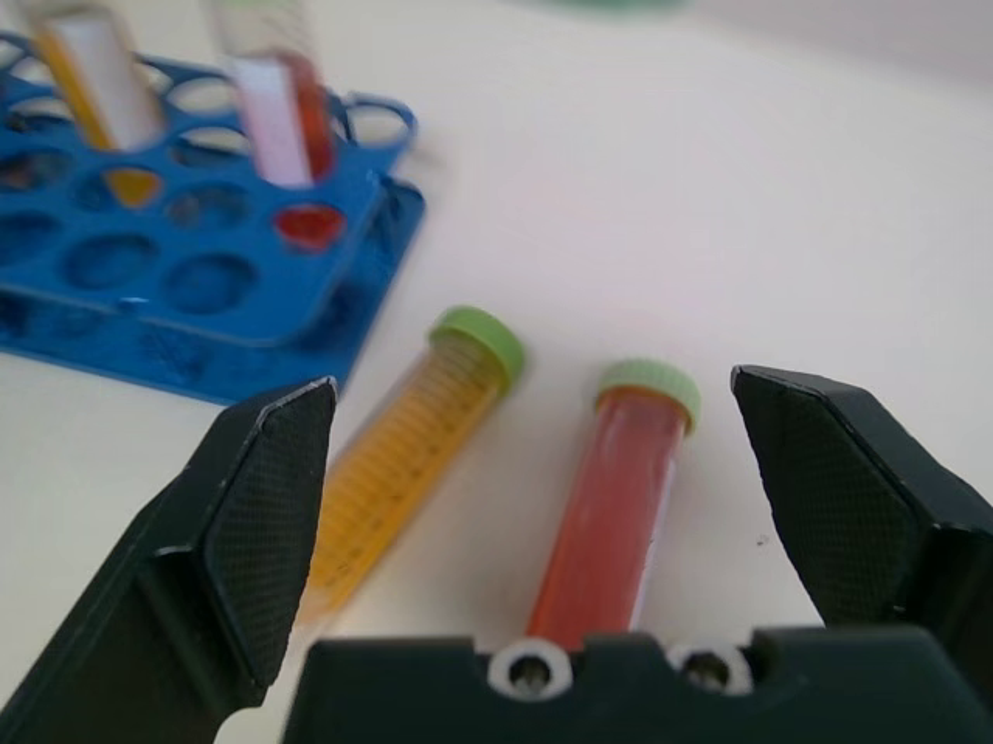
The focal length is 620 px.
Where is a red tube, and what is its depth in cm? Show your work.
Position in the image: (613, 496)
Endpoints: (570, 492), (659, 519)
Apparent span = sqrt((659 - 570)^2 + (519 - 492)^2) = 93 px
Actual span: about 2.6 cm
Distance = focal length * actual span / apparent span = 620 * 2.6 / 93 = 17.3 cm
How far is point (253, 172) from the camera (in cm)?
21.9
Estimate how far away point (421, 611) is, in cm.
17.4
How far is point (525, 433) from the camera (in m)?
0.210
